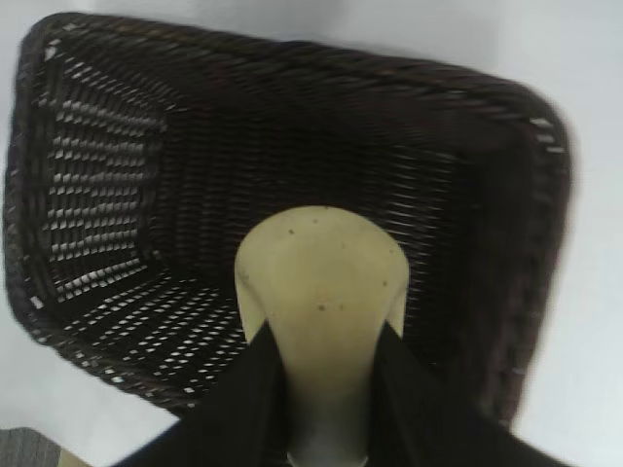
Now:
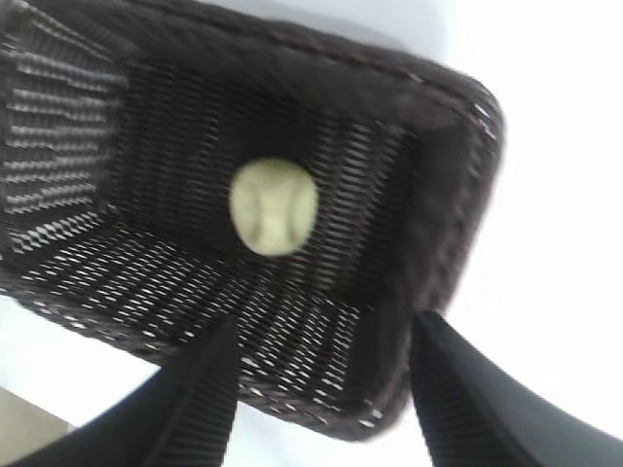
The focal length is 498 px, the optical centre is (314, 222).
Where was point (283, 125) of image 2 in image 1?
[325, 159]
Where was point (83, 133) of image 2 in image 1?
[124, 179]
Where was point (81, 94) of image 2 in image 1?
[119, 140]
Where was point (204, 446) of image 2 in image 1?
on the gripper
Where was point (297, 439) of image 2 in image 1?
out of view
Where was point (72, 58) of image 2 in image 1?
[112, 106]
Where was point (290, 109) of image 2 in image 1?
[331, 142]
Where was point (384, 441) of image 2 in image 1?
out of view
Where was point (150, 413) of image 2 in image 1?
on the gripper
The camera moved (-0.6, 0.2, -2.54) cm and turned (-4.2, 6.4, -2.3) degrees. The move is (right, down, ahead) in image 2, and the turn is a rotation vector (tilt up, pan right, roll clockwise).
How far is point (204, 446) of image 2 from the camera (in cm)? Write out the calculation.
Same point in image 1: it moves with the camera, so can't triangulate
Estimated depth ≈ 9.1 cm
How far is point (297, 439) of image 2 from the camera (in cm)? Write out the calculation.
Same point in image 1: out of view, so can't triangulate
Estimated depth ≈ 37.1 cm
